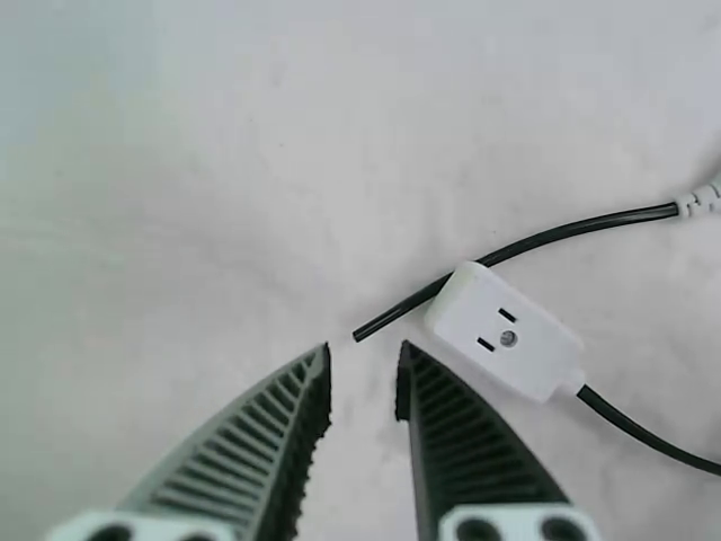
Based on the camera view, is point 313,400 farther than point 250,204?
No

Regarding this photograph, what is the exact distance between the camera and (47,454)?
0.179 metres

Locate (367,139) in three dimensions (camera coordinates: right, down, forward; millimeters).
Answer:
(6, -43, 176)

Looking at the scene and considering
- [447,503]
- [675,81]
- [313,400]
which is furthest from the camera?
[675,81]

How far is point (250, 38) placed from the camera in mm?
176

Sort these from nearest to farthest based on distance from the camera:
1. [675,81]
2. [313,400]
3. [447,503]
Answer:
[447,503] → [313,400] → [675,81]

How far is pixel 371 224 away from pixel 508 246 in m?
0.047

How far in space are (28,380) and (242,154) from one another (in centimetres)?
10.8

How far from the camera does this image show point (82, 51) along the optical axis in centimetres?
17.9

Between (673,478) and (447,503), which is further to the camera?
(673,478)

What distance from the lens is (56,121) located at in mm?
179

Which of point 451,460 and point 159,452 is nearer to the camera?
point 451,460

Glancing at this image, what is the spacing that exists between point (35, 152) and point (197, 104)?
6.0 cm

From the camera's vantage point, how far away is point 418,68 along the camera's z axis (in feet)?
0.568

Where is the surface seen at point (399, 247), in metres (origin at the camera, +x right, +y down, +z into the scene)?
(0.017, -0.006, 0.176)

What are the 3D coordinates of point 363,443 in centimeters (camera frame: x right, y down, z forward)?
(0.5, 6.1, 17.6)

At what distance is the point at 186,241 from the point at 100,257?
0.030 meters

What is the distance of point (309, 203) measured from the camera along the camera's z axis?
177 mm

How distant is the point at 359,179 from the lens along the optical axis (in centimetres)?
17.6

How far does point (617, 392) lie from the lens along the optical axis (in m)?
0.174

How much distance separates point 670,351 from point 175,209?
0.176 meters

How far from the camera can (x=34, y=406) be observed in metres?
0.179

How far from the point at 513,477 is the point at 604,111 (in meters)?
0.133
